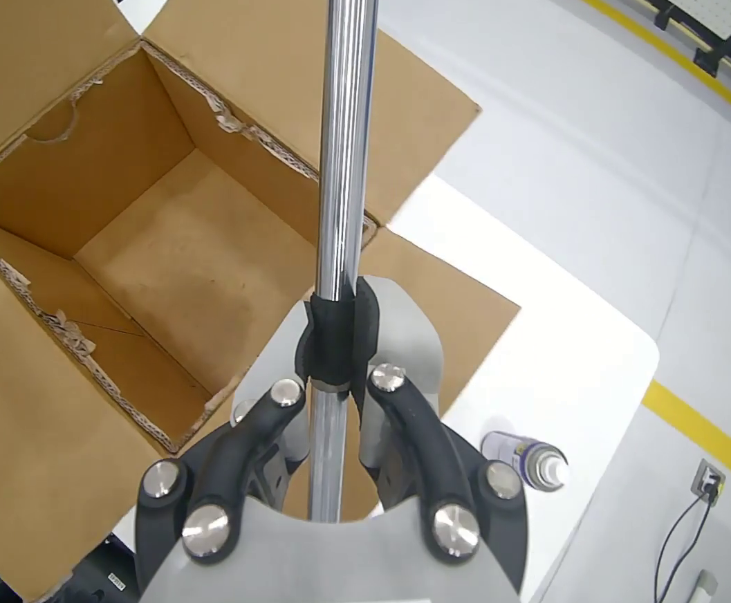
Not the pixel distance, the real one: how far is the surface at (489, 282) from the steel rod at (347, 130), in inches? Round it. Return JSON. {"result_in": 15}
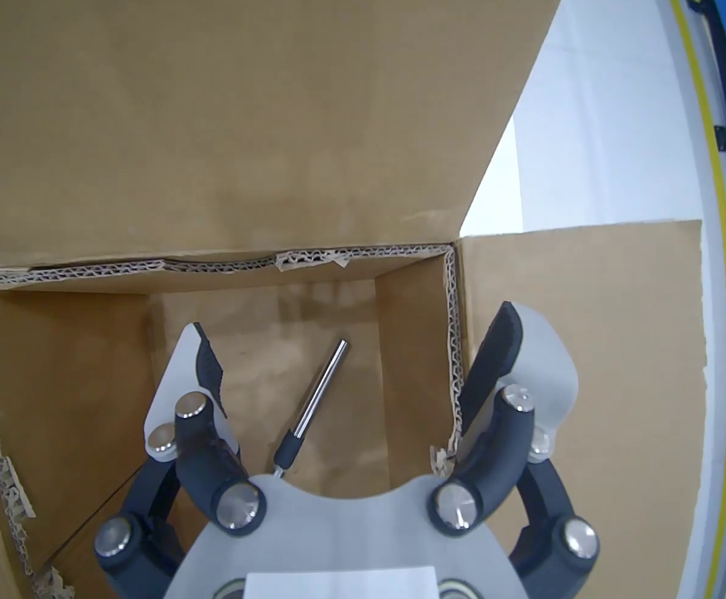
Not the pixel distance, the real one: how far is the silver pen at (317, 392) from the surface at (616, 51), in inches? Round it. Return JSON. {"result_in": 72}
